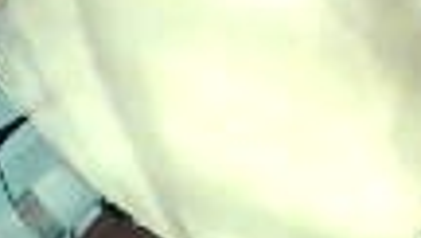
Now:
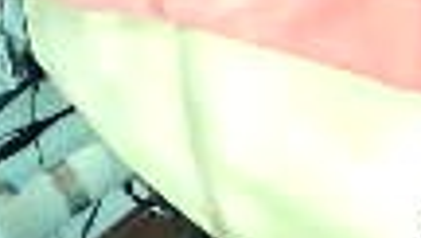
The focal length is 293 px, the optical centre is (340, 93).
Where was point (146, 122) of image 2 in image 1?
[105, 153]
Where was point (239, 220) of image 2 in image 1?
out of view
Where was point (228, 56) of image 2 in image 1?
[200, 95]
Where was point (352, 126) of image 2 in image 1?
[405, 200]
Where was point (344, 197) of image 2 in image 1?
out of view
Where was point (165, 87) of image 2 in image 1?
[119, 121]
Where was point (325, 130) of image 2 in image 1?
[361, 200]
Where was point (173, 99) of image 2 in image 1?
[132, 135]
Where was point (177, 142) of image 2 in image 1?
[146, 180]
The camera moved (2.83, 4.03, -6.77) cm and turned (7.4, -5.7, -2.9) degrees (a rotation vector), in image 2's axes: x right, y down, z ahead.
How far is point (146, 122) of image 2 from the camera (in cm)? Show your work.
Same point in image 1: (105, 153)
Lens distortion: too large to triangulate
Depth ≈ 30.4 cm
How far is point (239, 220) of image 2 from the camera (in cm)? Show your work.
Same point in image 1: out of view, so can't triangulate
Depth ≈ 29.3 cm
